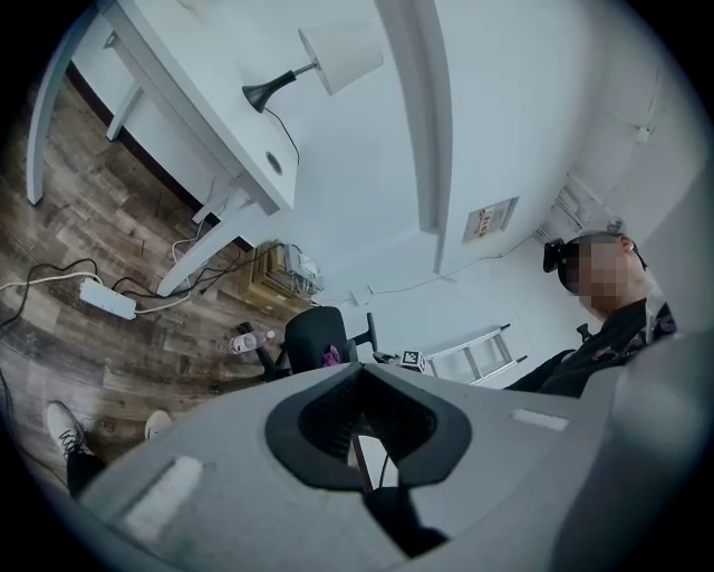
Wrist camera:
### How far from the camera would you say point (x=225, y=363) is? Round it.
Relative to the camera, point (x=225, y=363) sits at a depth of 0.66 m.

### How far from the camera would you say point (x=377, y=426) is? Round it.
Relative to the camera, point (x=377, y=426) sits at a depth of 0.09 m.

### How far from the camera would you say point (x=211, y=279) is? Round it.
Relative to the camera, point (x=211, y=279) sits at a depth of 0.75 m.

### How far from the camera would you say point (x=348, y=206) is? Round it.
Relative to the camera, point (x=348, y=206) sits at a depth of 1.00 m.

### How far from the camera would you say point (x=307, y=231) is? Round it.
Relative to the camera, point (x=307, y=231) sits at a depth of 1.09 m.

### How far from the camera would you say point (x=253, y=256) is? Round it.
Relative to the camera, point (x=253, y=256) sits at a depth of 1.02 m.

